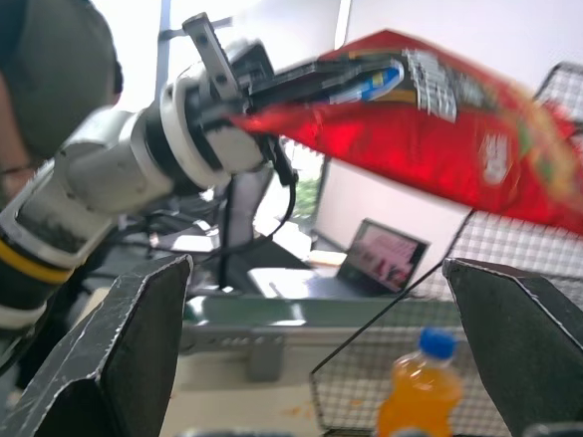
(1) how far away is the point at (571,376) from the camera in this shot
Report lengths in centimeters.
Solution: Depth: 6.3 centimeters.
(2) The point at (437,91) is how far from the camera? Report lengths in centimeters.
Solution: Depth: 19.1 centimeters.
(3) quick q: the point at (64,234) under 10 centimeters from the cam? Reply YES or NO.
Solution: NO
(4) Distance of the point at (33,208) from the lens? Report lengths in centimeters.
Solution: I'd estimate 24.5 centimeters.
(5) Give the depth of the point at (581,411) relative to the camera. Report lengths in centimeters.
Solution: Maybe 6.1 centimeters.
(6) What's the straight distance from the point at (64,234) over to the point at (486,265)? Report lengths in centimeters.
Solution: roughly 25.1 centimeters
